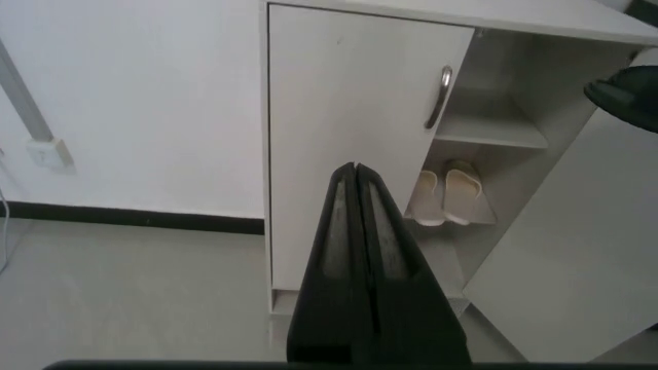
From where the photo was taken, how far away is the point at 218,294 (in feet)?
3.086

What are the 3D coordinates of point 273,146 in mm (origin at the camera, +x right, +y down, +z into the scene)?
(-80, -62, 505)

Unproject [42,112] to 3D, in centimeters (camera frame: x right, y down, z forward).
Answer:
(-66.9, -17.7, 79.2)

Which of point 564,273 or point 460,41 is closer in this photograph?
point 460,41

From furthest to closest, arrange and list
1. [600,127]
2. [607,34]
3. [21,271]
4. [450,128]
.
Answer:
1. [21,271]
2. [450,128]
3. [600,127]
4. [607,34]

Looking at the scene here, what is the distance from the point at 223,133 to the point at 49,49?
376 millimetres

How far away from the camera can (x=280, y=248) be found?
68.5 cm

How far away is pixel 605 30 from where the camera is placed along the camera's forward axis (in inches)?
16.02

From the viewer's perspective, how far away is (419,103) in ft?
1.533

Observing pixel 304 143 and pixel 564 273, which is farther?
pixel 564 273

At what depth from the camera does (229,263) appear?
1009 mm

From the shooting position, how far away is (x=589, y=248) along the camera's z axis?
572 mm

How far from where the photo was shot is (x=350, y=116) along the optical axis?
1.563ft

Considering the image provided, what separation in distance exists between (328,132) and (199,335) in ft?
2.195

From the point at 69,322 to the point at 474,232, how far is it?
104.5 cm

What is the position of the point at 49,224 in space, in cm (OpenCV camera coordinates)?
(-85.2, 11.2, 103.4)

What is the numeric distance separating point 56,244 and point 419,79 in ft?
3.652

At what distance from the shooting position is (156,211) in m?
1.019

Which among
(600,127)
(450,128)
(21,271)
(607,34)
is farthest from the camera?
(21,271)

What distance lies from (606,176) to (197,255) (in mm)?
982

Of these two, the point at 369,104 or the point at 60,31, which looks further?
the point at 60,31

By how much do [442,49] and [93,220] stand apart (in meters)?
1.100

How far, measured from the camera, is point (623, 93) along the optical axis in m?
0.285
